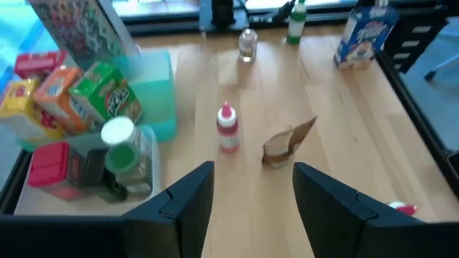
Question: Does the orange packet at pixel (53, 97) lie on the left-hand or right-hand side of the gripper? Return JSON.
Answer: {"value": "left"}

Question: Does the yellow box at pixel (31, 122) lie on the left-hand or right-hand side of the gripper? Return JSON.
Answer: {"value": "left"}

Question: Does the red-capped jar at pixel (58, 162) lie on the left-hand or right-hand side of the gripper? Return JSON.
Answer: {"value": "left"}

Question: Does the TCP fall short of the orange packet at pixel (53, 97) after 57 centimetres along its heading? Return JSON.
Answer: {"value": false}

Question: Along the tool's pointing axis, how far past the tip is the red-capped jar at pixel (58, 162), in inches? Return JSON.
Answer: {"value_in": 7.6}

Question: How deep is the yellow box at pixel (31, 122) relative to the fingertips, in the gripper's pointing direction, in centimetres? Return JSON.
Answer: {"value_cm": 21.9}

